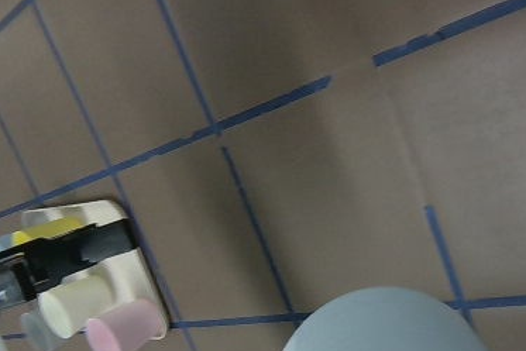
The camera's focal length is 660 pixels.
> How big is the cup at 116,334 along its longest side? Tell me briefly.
Based on the photo, the length of the cup at 116,334 is estimated at 110 millimetres.
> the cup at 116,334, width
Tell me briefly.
To grasp the cup at 116,334, the gripper must open about 66 millimetres.
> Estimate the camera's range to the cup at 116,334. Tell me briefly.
The cup at 116,334 lies at roughly 904 millimetres from the camera.
